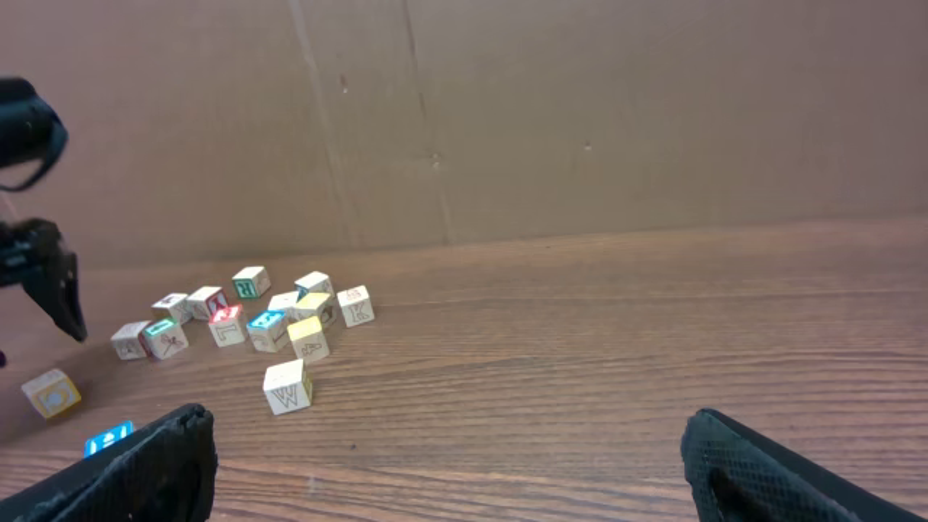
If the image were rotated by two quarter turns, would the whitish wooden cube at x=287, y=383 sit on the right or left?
right
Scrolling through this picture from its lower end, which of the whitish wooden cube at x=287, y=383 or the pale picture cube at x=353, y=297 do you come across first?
the whitish wooden cube
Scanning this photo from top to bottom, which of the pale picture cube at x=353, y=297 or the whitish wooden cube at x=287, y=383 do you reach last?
the whitish wooden cube
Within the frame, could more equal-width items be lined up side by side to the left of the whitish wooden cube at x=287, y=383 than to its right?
no
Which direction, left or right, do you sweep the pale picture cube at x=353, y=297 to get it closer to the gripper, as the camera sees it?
right
